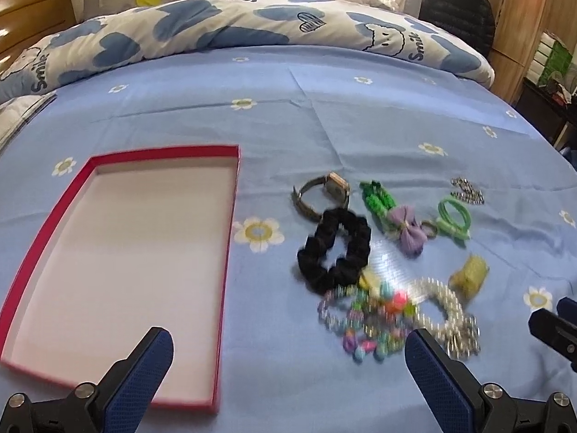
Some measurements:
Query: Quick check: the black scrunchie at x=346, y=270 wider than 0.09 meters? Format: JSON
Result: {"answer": false}
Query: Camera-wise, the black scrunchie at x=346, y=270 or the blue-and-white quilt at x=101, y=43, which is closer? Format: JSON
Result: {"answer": "black scrunchie"}
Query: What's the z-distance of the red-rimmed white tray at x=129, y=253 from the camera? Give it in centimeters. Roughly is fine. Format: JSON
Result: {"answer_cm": 24}
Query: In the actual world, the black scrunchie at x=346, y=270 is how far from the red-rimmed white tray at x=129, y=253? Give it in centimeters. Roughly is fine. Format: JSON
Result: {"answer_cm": 20}
